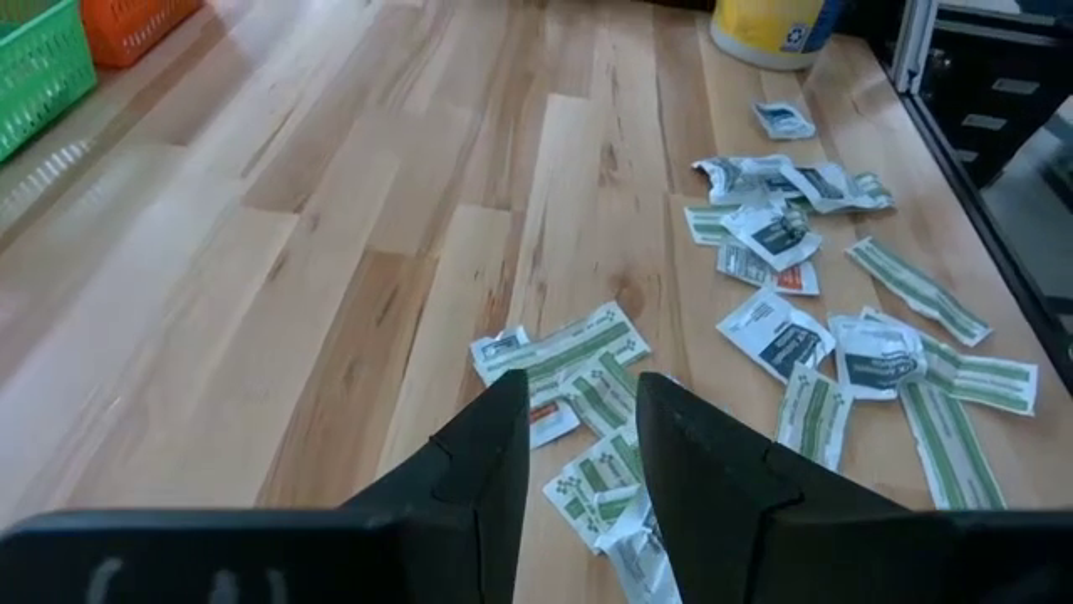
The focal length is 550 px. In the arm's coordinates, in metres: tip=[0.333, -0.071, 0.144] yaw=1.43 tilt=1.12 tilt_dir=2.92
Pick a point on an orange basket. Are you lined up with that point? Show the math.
Orange basket: pixel (118, 44)
Going straight down, the gripper lands at: (517, 598)
Gap right in the picture: about -0.292 m
Gap up in the picture: about 0.327 m
Picture right, in the arm's axes = (cos(yaw), sin(yaw)) = (cos(1.43), sin(1.43)) = (0.140, 0.990)
Picture up, in the arm's axes = (-sin(yaw), cos(yaw)) = (-0.990, 0.140)
Move = gap right * picture right + gap up * picture up = -0.292 * (0.140, 0.990) + 0.327 * (-0.990, 0.140) = (-0.365, -0.243) m
Goal = tip + move = (0.333, -0.071) + (-0.365, -0.243) = (-0.032, -0.314) m
Length of the move = sqrt((-0.365)^2 + (-0.243)^2) = 0.438 m
Lined up (within 0.02 m)? 0.438 >= 0.02, so no
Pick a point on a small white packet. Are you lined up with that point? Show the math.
Small white packet: pixel (777, 334)
Going straight down, the gripper lands at: (517, 598)
Gap right in the picture: about 0.138 m
Gap up in the picture: about 0.132 m
Picture right, in the arm's axes = (cos(yaw), sin(yaw)) = (cos(1.43), sin(1.43)) = (0.140, 0.990)
Picture up, in the arm's axes = (-sin(yaw), cos(yaw)) = (-0.990, 0.140)
Move = gap right * picture right + gap up * picture up = 0.138 * (0.140, 0.990) + 0.132 * (-0.990, 0.140) = (-0.111, 0.155) m
Goal = tip + move = (0.333, -0.071) + (-0.111, 0.155) = (0.222, 0.084) m
Length of the move = sqrt((-0.111)^2 + 0.155^2) = 0.191 m
Lined up (within 0.02 m)? 0.191 >= 0.02, so no
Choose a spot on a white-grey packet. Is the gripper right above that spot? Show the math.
White-grey packet: pixel (788, 126)
Going straight down, the gripper lands at: (517, 598)
Gap right in the picture: about 0.204 m
Gap up in the picture: about 0.338 m
Picture right, in the arm's axes = (cos(yaw), sin(yaw)) = (cos(1.43), sin(1.43)) = (0.140, 0.990)
Picture up, in the arm's axes = (-sin(yaw), cos(yaw)) = (-0.990, 0.140)
Move = gap right * picture right + gap up * picture up = 0.204 * (0.140, 0.990) + 0.338 * (-0.990, 0.140) = (-0.306, 0.249) m
Goal = tip + move = (0.333, -0.071) + (-0.306, 0.249) = (0.027, 0.178) m
Length of the move = sqrt((-0.306)^2 + 0.249^2) = 0.395 m
Lined up (within 0.02 m)? 0.395 >= 0.02, so no
